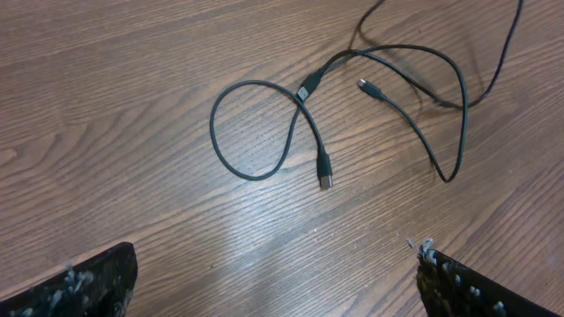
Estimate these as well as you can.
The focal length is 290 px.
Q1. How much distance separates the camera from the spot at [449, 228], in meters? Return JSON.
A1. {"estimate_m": 0.343}

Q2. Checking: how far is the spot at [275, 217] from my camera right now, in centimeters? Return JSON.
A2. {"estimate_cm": 30.7}

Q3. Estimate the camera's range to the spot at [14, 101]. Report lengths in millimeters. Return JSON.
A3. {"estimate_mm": 287}

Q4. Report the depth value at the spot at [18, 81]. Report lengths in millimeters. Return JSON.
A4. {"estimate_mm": 293}

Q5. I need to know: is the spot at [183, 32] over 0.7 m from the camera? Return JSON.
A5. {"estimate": false}

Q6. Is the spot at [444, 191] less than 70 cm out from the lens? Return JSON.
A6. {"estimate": true}

